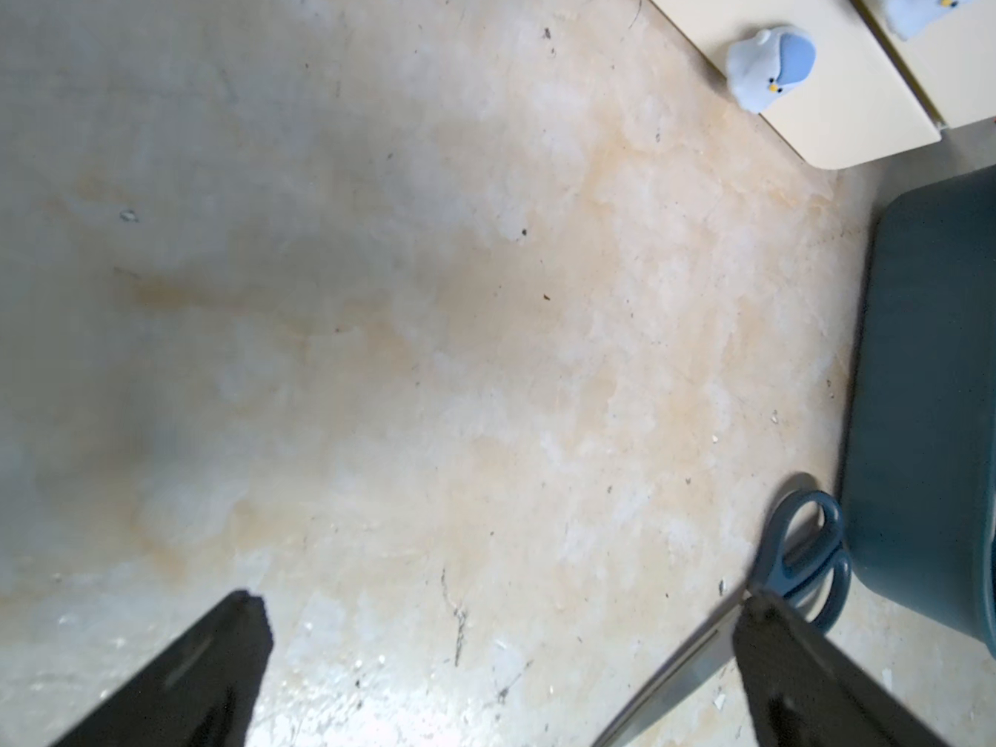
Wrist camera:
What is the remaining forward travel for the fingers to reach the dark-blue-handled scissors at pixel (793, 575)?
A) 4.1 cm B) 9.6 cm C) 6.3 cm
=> B) 9.6 cm
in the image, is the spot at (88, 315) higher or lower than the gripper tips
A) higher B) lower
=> A) higher
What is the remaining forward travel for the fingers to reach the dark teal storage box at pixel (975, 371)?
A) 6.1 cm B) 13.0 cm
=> B) 13.0 cm
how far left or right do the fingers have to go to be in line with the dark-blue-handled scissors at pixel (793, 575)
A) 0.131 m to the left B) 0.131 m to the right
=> B) 0.131 m to the right
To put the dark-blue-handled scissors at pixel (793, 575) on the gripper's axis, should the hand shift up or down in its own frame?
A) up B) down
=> B) down
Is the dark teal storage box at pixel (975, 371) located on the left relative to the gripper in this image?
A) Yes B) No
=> B) No
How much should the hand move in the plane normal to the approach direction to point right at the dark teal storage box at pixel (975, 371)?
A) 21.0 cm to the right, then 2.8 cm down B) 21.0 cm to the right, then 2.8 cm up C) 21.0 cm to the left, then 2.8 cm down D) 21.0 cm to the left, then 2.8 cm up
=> A) 21.0 cm to the right, then 2.8 cm down
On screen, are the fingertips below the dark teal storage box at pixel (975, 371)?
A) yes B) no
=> A) yes
